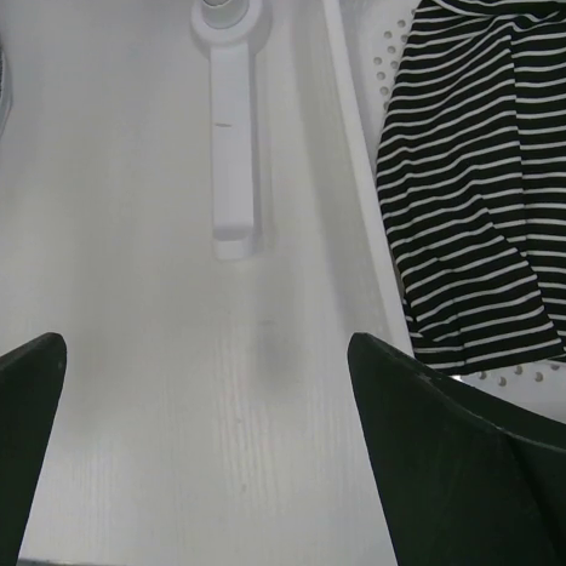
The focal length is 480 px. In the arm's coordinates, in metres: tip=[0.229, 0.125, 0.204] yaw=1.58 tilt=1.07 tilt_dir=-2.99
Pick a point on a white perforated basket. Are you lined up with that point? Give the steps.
White perforated basket: at (367, 15)
Going straight down, the gripper lands at: (274, 355)
Error right in the picture ≈ 0.073 m
Error up in the picture ≈ 0.245 m
Picture right, in the arm's axes = (cos(yaw), sin(yaw)) = (cos(1.58), sin(1.58)) = (-0.009, 1.000)
Picture up, in the arm's axes = (-sin(yaw), cos(yaw)) = (-1.000, -0.009)
Move = error right × picture right + error up × picture up = 0.073 × (-0.009, 1.000) + 0.245 × (-1.000, -0.009) = (-0.246, 0.071) m
New position = tip + move = (0.229, 0.125) + (-0.246, 0.071) = (-0.017, 0.196) m
Length of the move = √((-0.246)² + 0.071²) = 0.256 m
Lined up (within 0.02 m)? 0.256 ≥ 0.02, so no
